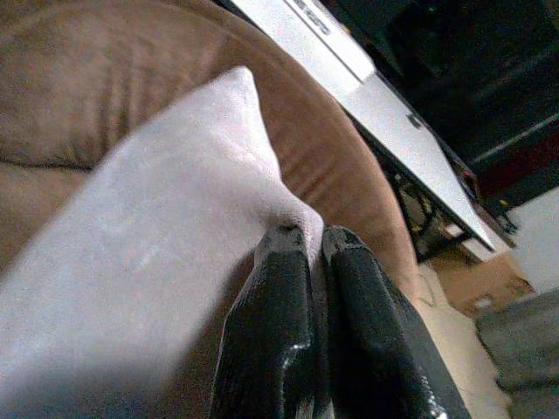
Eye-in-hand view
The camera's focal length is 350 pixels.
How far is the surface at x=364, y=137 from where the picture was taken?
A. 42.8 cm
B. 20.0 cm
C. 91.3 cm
C
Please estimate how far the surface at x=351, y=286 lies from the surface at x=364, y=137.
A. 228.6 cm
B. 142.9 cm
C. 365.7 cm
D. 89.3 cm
D
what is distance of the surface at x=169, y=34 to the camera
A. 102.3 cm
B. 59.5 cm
B
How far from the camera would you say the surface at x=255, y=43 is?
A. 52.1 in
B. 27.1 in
B
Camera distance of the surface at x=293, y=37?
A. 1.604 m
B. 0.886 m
B
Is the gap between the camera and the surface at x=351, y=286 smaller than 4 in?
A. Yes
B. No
A
